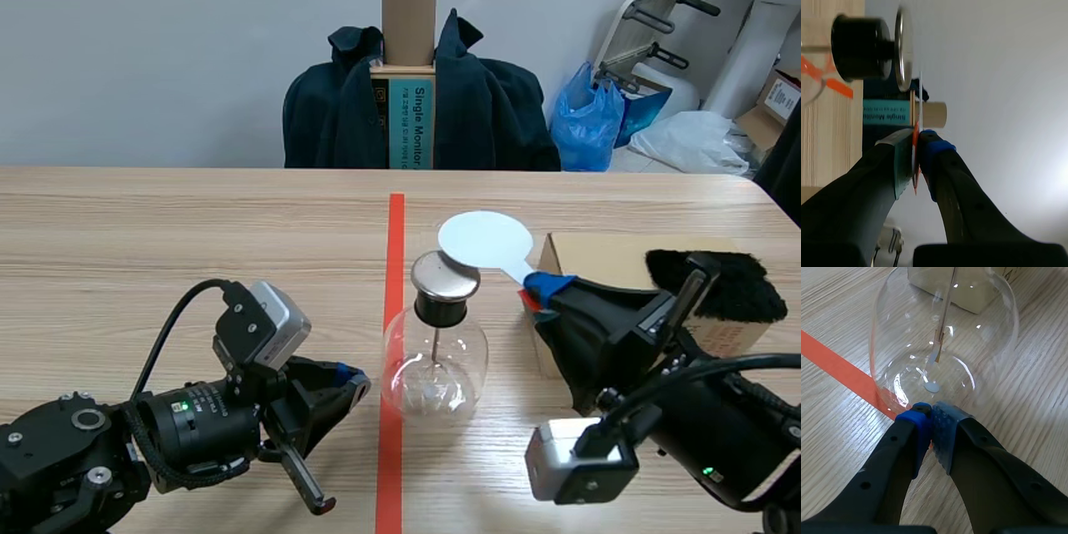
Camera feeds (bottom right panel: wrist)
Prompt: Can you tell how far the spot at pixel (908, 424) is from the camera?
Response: Roughly 10.2 cm.

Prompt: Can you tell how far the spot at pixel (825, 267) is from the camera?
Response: Roughly 27.5 cm.

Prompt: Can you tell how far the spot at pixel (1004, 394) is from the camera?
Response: Roughly 20.5 cm.

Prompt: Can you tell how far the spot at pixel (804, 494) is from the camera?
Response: Roughly 14.1 cm.

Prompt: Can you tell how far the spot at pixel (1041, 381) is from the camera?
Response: Roughly 21.9 cm.

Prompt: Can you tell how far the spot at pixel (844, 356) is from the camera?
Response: Roughly 20.4 cm.

